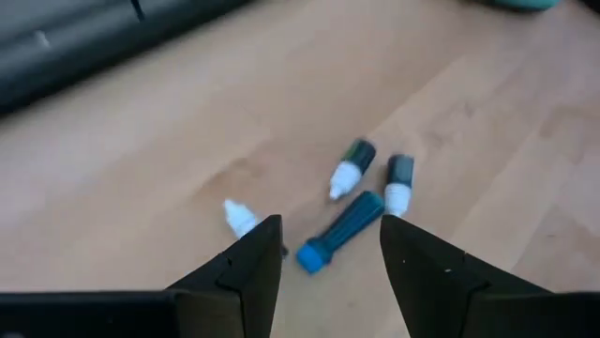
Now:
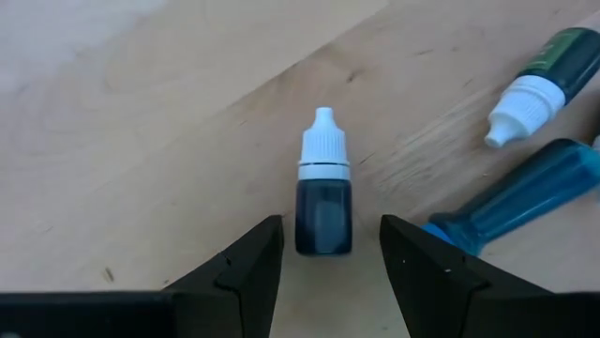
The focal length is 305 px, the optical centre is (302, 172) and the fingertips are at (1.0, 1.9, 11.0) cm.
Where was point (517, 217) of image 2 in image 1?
[346, 233]
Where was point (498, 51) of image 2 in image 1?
[331, 152]
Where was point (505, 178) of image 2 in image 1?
[341, 215]
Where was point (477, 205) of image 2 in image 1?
[328, 230]
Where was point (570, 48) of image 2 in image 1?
[357, 148]
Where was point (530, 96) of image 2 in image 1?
[345, 172]
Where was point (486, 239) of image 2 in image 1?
[333, 247]
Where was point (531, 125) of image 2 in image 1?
[347, 186]
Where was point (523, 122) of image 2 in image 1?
[343, 185]
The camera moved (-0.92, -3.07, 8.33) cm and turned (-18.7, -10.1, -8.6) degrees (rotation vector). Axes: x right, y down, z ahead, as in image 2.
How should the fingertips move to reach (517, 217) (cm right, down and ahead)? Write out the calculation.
Match in image 1: (346, 233)
Lens distortion: small
With the camera's turn undone = (346, 233) rotated by (18.7, 10.1, 8.6) degrees = (400, 143)
Shift in x = 400 - 517 = -117 px
Pixels from centre = 400 - 302 = 98 px
Depth = (focal length · move right - pixels from centre · move ahead) / shift = (305 · (-0.92) - 98 · 8.33) / (-117) = (-280.6 - 816.34) / (-117) = -1096.94 / (-117) = 9.4 cm
Right of the camera = (x - centre x) · depth / focal length = (517 - 302) · 9.4 / 305 = 6.6 cm
Down from the camera = (y - centre y) · depth / focal length = (217 - 172) · 9.4 / 305 = 1.4 cm
Offset = (right, down, depth) - fingertips = (6.6, 1.4, 9.4) - (1.0, 1.9, 11.0) = (5.6, -0.5, -1.6) cm
If I closed now, would that point be between the fingertips? no
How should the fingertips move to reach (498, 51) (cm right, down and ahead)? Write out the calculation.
Match in image 1: (331, 152)
Lens distortion: small
With the camera's turn undone = (331, 152) rotated by (18.7, 10.1, 8.6) degrees = (403, 53)
Shift in x = 403 - 498 = -95 px
Pixels from centre = 403 - 302 = 101 px
Depth = (focal length · move right - pixels from centre · move ahead) / shift = (305 · (-0.92) - 101 · 8.33) / (-95) = (-280.6 - 841.33) / (-95) = -1121.93 / (-95) = 11.8 cm
Right of the camera = (x - centre x) · depth / focal length = (498 - 302) · 11.8 / 305 = 7.6 cm
Down from the camera = (y - centre y) · depth / focal length = (51 - 172) · 11.8 / 305 = -4.7 cm
Offset = (right, down, depth) - fingertips = (7.6, -4.7, 11.8) - (1.0, 1.9, 11.0) = (6.6, -6.6, 0.8) cm
If I closed now, would that point be between the fingertips? no
